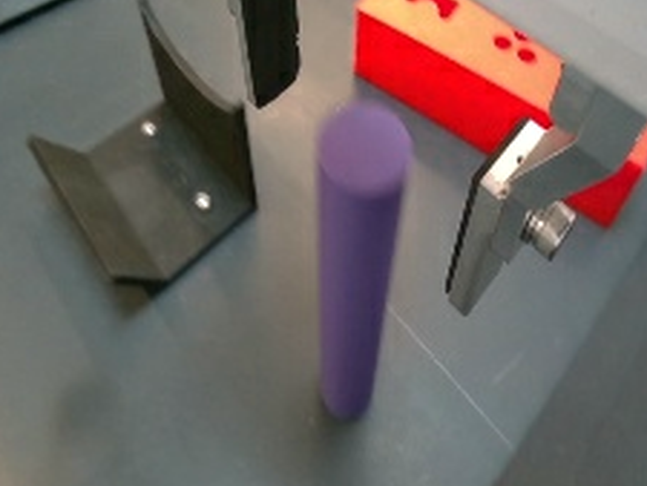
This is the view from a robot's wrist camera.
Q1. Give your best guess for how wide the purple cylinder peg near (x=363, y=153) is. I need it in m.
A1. About 0.027m, judging by the image.

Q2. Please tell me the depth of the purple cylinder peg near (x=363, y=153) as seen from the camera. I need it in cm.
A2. About 15.0cm.

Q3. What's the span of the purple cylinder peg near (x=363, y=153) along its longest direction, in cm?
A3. close to 14.1cm

